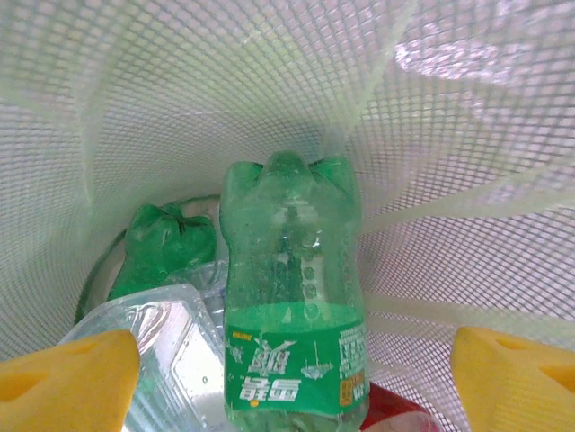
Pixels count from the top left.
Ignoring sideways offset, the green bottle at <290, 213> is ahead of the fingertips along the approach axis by 5 centimetres.
